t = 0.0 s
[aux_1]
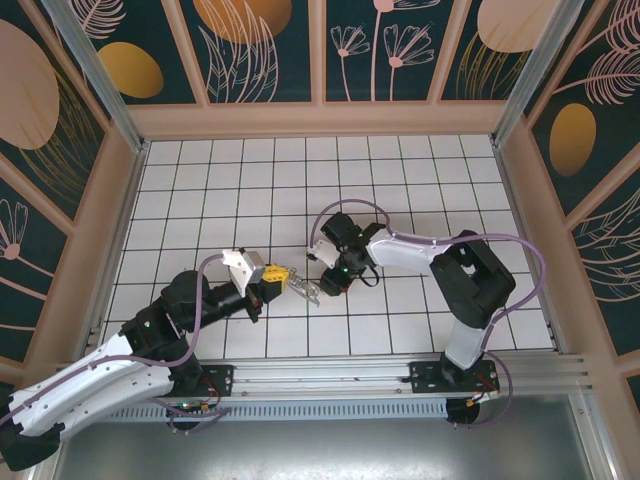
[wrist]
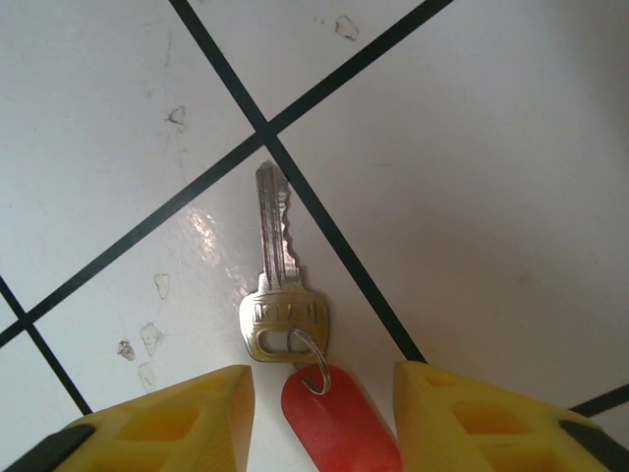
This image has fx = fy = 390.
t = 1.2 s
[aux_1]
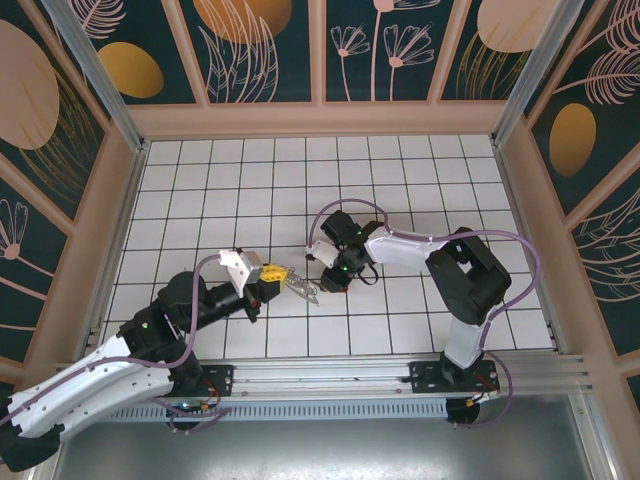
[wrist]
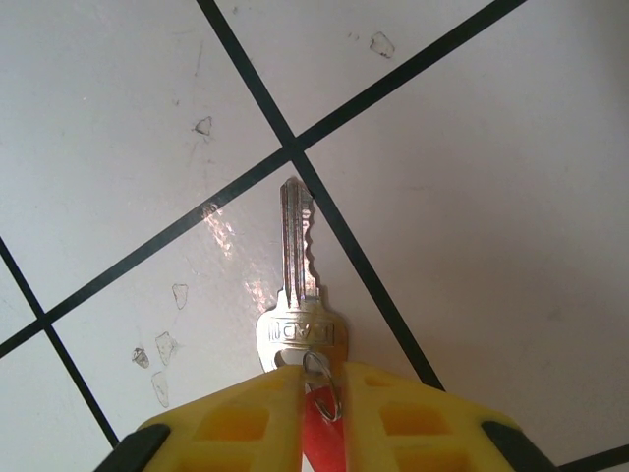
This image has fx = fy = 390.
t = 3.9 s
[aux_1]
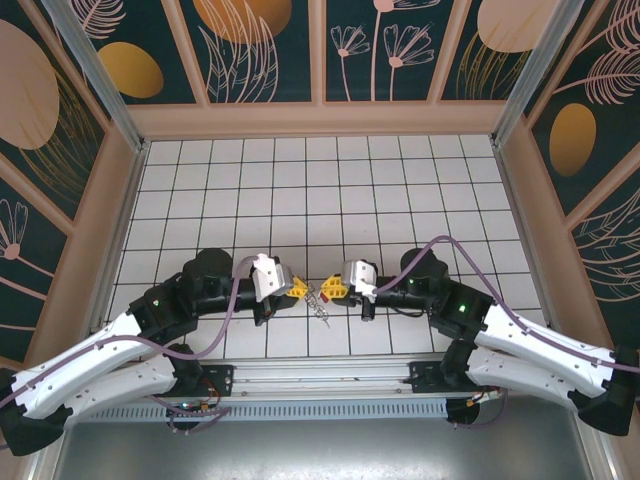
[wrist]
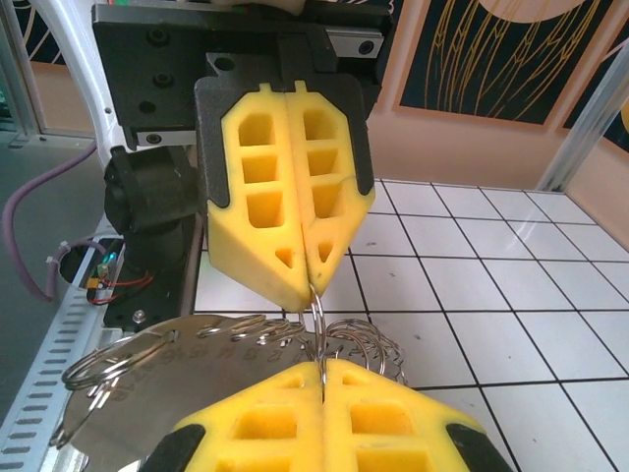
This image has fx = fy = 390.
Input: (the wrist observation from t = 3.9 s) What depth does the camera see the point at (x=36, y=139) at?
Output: I'd estimate 62.5 centimetres.
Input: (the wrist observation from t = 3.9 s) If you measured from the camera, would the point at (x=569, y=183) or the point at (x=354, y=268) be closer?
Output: The point at (x=354, y=268), it seems.
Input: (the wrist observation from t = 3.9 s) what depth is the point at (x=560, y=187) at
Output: I'd say 84.0 centimetres.
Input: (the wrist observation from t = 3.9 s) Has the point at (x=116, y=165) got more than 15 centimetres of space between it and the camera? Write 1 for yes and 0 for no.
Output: 1
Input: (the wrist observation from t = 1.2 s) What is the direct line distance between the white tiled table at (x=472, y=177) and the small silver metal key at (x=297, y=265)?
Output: Close to 4.7 centimetres.
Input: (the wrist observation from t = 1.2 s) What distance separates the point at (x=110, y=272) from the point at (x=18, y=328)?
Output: It's about 4.4 centimetres.
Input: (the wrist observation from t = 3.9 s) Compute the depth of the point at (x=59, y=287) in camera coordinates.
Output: The point at (x=59, y=287) sits about 41.5 centimetres away.
